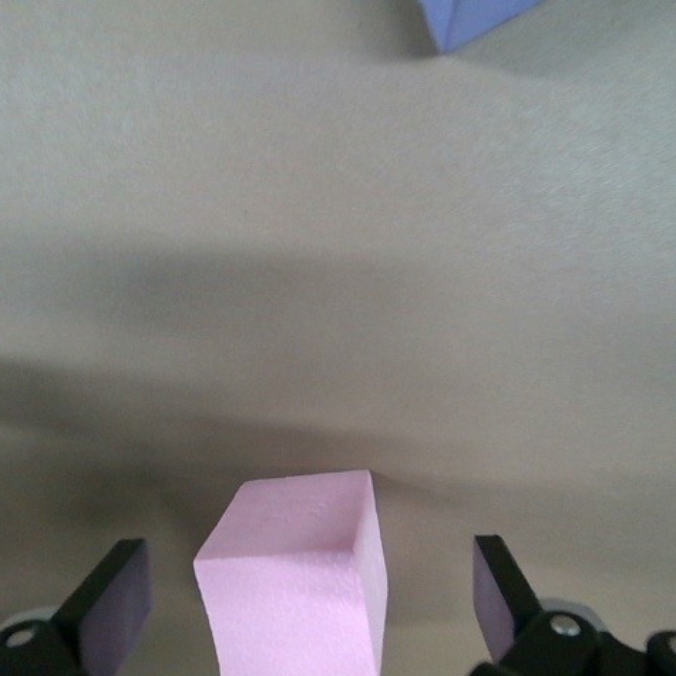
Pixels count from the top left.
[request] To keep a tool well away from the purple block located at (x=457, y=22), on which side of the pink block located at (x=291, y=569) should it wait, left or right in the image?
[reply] Left
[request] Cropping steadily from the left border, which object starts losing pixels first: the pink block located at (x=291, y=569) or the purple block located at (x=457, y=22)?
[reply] The pink block
